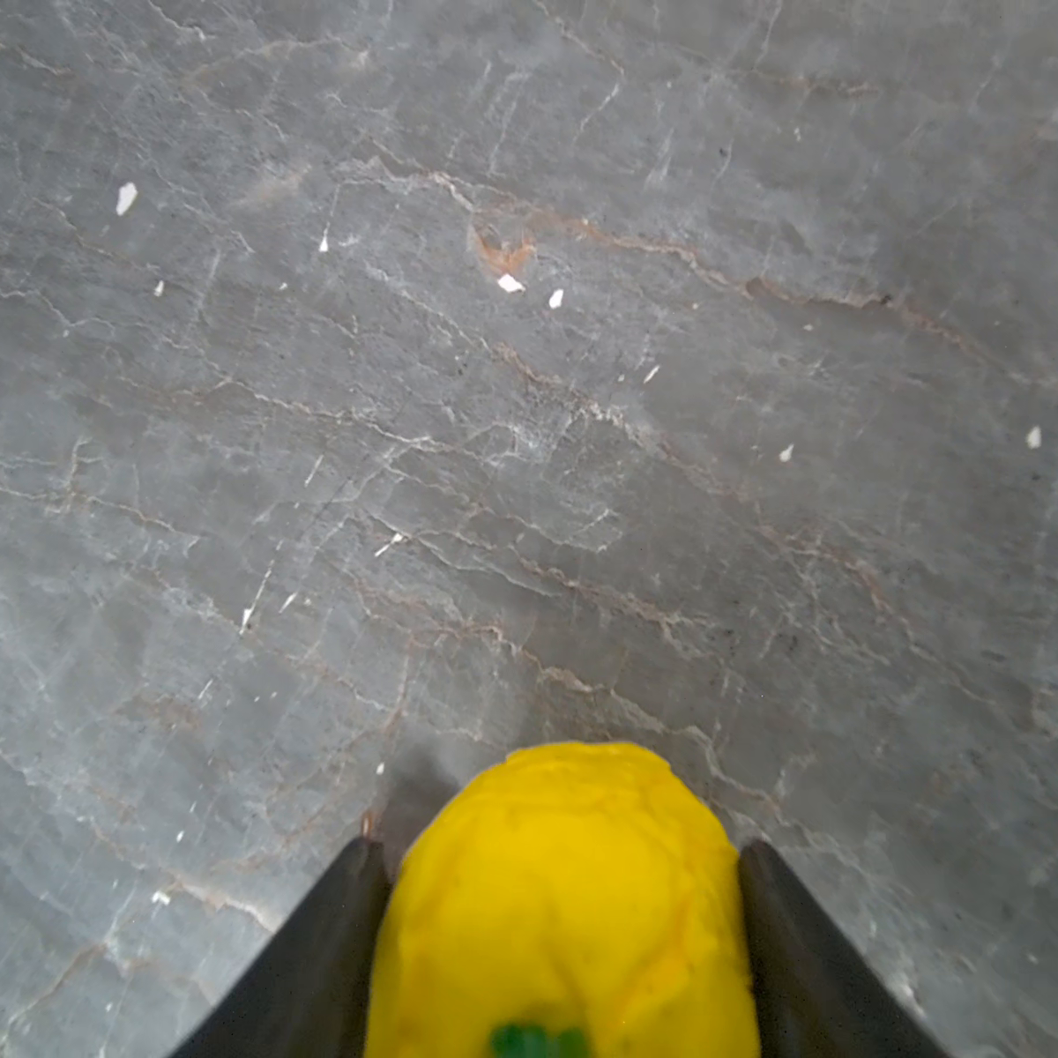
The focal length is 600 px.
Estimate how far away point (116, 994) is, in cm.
14.9
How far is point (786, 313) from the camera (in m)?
0.152
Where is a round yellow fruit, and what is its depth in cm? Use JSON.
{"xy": [563, 920], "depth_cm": 7.8}
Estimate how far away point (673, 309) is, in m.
0.155
